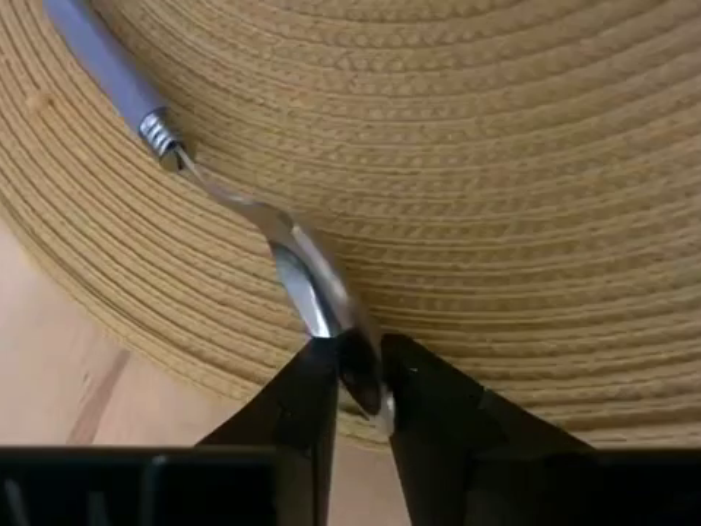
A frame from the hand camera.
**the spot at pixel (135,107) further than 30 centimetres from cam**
No.

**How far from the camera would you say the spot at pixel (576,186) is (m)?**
I'd estimate 0.101 metres.

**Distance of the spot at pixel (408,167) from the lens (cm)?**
About 10.9 centimetres from the camera.

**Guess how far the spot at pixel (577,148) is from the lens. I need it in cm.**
The spot at pixel (577,148) sits about 10.1 centimetres away.

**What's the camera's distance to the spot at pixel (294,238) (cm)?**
Approximately 10.4 centimetres.

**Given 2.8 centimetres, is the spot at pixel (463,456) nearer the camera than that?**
No.

